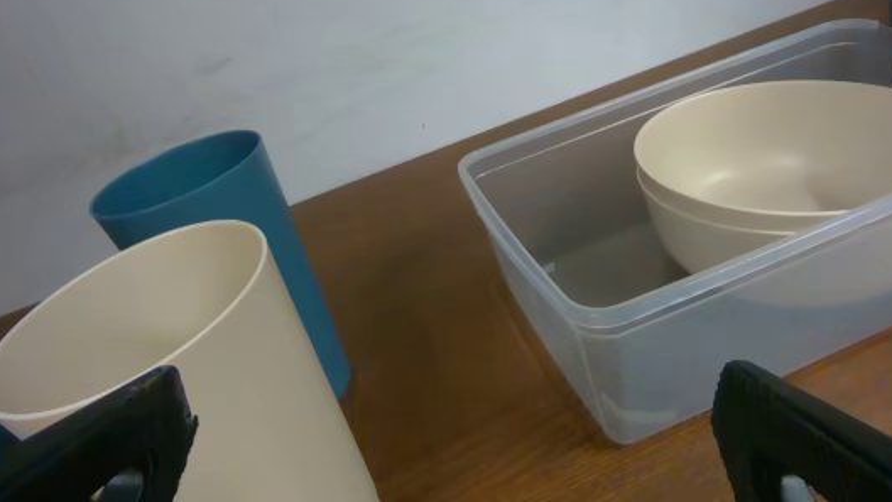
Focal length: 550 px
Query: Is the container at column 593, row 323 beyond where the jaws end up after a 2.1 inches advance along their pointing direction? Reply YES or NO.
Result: YES
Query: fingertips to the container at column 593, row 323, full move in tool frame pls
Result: 2.2 inches to the right, then 2.9 inches down, then 4.4 inches forward
